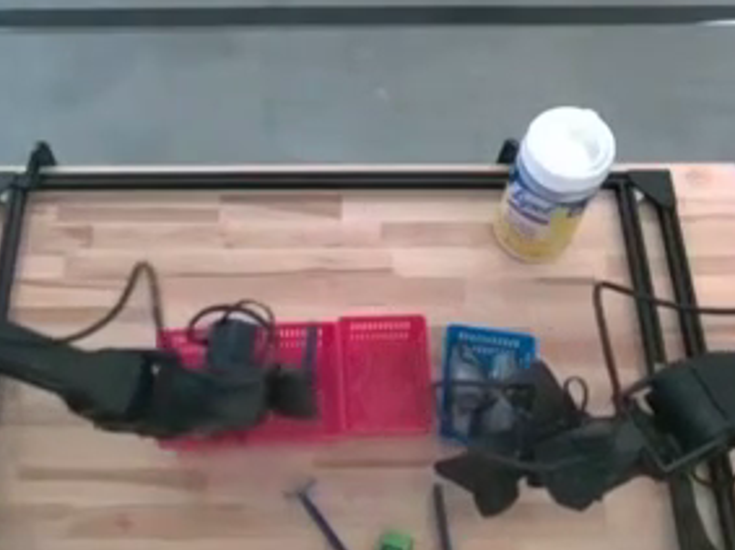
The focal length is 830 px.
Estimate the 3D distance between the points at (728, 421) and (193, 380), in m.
0.456
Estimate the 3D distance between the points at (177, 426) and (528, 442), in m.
0.340
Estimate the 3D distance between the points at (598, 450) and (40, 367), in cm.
47.9
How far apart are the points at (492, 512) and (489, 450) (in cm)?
5.5
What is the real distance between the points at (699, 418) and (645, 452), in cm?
5.1
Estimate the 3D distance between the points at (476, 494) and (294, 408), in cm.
20.3
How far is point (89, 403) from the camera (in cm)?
76.5
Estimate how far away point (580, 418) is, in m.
0.764
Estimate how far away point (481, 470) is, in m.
0.737
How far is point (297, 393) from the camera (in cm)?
84.2
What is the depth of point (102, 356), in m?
0.782
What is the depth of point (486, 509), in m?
0.741
